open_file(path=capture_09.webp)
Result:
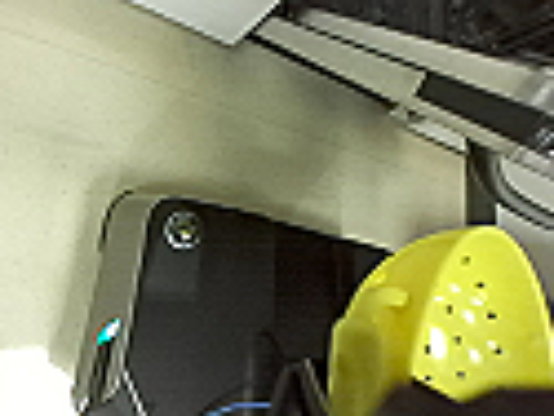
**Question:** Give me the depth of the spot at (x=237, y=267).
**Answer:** The spot at (x=237, y=267) has a depth from the camera of 24 inches.

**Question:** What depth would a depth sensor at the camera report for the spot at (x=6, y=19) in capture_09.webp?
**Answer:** The spot at (x=6, y=19) in capture_09.webp sits 30 inches from the camera.

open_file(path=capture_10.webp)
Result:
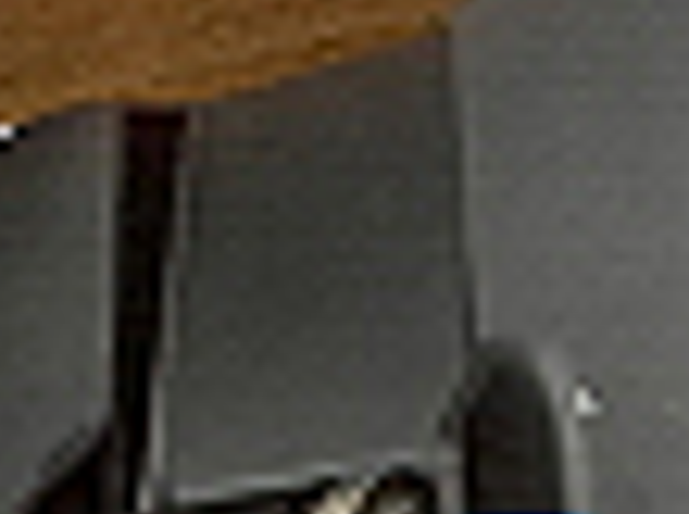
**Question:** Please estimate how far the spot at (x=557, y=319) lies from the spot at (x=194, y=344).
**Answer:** The real-world distance between the spot at (x=557, y=319) and the spot at (x=194, y=344) is approximately 9 inches.

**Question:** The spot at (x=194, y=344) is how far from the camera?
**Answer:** The distance from the camera to the spot at (x=194, y=344) is 24 inches.

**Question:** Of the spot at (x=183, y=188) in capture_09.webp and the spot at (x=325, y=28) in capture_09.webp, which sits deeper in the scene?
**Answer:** Of the spot at (x=183, y=188) in capture_09.webp and the spot at (x=325, y=28) in capture_09.webp, the one farther from the camera is the spot at (x=183, y=188) in capture_09.webp.

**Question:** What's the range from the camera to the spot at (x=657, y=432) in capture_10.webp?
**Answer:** The spot at (x=657, y=432) in capture_10.webp has a depth from the camera of 17 inches.

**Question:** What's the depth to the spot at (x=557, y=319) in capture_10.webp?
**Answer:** Along the camera's viewing axis, the spot at (x=557, y=319) in capture_10.webp is 18 inches out.

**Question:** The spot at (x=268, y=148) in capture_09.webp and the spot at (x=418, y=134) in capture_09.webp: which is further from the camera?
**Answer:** Of the spot at (x=268, y=148) in capture_09.webp and the spot at (x=418, y=134) in capture_09.webp, the camera is farther from the spot at (x=418, y=134) in capture_09.webp.

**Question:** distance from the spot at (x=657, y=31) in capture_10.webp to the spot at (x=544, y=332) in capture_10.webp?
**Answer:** In the real scene, the spot at (x=657, y=31) in capture_10.webp and the spot at (x=544, y=332) in capture_10.webp are separated by 6 inches, point to point.

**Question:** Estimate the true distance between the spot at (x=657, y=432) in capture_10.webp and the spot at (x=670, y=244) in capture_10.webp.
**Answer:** A string stretched from the spot at (x=657, y=432) in capture_10.webp to the spot at (x=670, y=244) in capture_10.webp would measure 3 inches.

